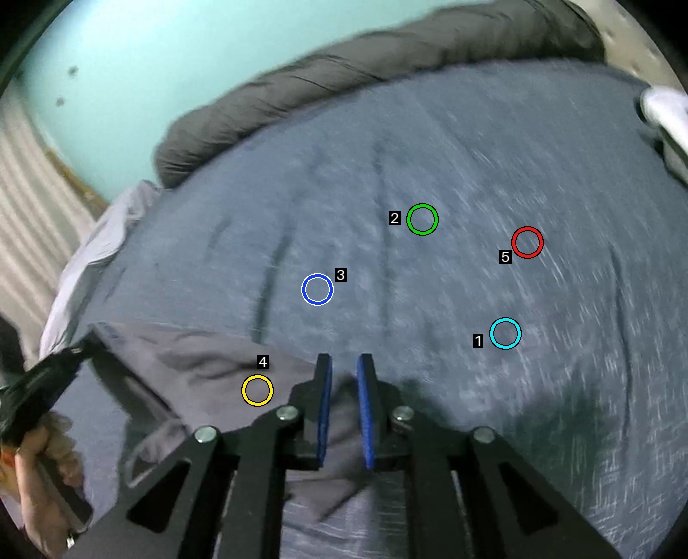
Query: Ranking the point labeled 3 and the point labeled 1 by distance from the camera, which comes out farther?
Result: the point labeled 3
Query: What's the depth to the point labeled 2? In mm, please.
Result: about 210 millimetres
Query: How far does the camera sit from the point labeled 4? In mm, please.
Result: about 158 millimetres
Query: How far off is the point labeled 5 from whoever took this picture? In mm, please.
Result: about 157 millimetres
